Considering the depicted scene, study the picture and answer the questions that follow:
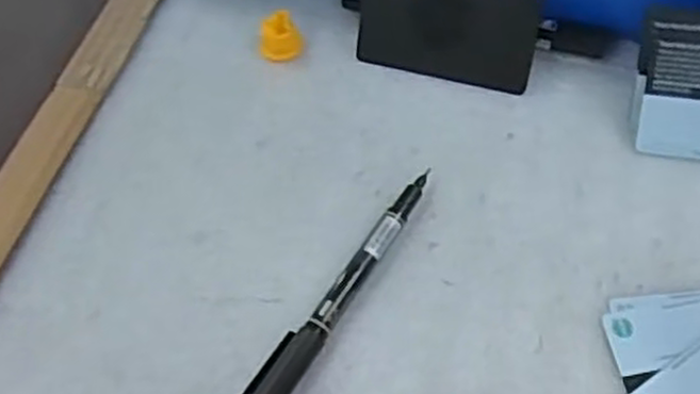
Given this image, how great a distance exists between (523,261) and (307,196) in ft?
0.32

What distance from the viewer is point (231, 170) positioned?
36.6 centimetres

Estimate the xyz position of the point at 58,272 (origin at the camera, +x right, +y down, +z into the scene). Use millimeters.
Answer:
(-126, 33, 352)

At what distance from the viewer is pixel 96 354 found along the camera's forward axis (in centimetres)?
33.2

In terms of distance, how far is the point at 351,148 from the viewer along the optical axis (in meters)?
0.37

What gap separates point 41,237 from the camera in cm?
36.0

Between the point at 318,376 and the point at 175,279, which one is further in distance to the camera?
the point at 175,279

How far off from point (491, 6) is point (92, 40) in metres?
0.20

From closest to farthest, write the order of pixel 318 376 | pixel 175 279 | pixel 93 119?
pixel 318 376
pixel 175 279
pixel 93 119

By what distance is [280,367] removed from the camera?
0.31m

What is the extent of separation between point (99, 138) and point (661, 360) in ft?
0.88

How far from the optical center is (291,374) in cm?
31.3

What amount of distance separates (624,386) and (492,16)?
0.562 ft

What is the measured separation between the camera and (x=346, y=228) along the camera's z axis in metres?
0.35

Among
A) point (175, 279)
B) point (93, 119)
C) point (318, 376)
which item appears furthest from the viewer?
point (93, 119)

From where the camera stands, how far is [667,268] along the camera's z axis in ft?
1.07

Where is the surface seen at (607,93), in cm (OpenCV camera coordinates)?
(12.1, -4.9, 37.1)

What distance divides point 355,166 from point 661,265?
138 mm

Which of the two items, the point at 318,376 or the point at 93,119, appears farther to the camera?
the point at 93,119

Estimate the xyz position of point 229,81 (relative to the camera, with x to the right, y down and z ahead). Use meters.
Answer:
(-0.059, -0.057, 0.394)

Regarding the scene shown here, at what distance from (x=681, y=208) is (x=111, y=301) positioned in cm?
24.8

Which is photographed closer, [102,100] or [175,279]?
[175,279]

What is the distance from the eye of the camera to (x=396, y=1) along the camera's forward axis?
0.37 meters
